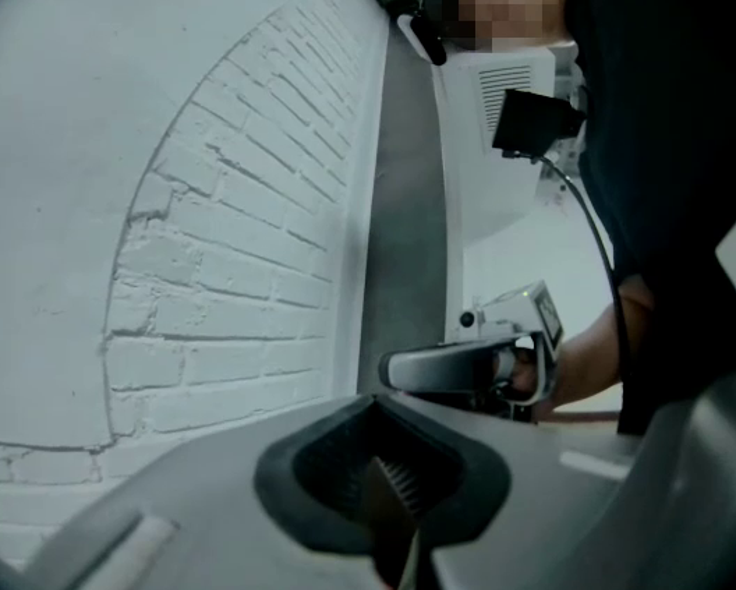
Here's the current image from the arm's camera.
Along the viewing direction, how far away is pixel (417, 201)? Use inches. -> 19.1 in.
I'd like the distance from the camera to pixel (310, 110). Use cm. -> 35.8 cm.
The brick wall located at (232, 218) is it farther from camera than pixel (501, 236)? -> No.
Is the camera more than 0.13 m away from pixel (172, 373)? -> Yes.
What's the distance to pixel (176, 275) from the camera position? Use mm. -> 194 mm.
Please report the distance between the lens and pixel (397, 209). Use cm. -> 51.0 cm.
